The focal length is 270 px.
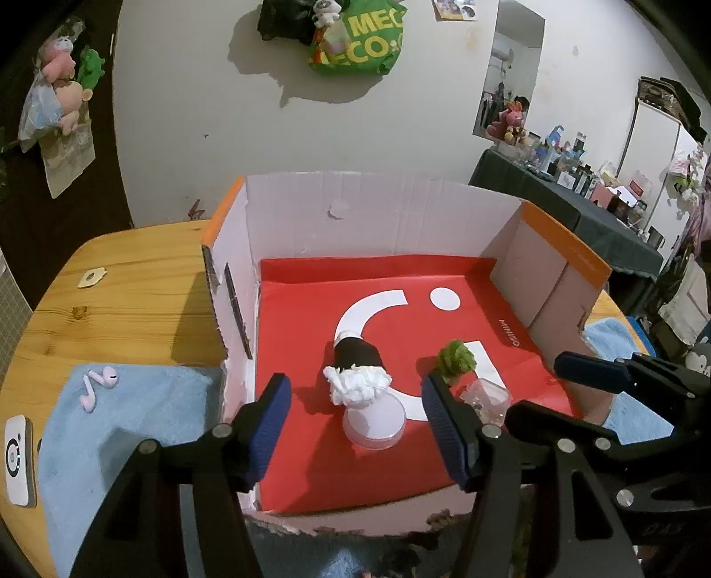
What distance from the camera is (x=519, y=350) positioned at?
225mm

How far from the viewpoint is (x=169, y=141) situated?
0.862 meters

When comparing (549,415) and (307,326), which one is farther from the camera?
(307,326)

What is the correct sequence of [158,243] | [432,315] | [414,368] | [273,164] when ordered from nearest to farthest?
[414,368], [432,315], [158,243], [273,164]

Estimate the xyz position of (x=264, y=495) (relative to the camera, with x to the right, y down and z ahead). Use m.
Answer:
(-0.053, 0.108, 0.124)

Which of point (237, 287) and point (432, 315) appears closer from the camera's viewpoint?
point (237, 287)

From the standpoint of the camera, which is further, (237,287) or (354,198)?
(354,198)

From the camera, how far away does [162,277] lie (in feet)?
0.852

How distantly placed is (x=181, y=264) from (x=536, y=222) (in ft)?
1.325

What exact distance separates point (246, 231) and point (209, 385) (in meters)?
0.123

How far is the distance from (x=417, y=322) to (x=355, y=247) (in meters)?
0.089

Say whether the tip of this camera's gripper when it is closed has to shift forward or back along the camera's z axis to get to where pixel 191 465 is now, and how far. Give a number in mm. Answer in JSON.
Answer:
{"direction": "back", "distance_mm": 72}

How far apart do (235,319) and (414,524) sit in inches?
6.31

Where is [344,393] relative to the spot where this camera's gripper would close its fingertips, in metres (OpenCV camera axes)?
(-0.006, 0.014, 0.019)

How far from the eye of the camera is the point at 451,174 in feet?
3.944

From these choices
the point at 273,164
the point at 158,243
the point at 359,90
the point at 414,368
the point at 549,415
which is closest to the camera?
the point at 549,415

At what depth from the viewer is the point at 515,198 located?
0.771ft

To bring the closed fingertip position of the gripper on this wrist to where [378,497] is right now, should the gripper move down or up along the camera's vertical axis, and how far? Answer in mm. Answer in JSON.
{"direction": "down", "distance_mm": 74}

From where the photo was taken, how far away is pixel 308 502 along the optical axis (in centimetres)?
12.5

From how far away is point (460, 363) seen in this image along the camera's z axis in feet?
0.585

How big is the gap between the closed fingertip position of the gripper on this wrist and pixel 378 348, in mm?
89

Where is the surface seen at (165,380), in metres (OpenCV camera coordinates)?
(-0.148, 0.056, 0.168)

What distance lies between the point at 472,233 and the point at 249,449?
0.274 metres

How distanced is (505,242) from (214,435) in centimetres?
31.5

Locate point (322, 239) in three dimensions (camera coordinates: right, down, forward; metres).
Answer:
(-0.030, -0.062, 0.238)

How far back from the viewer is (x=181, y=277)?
0.864 feet

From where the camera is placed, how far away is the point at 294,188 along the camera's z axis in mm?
201
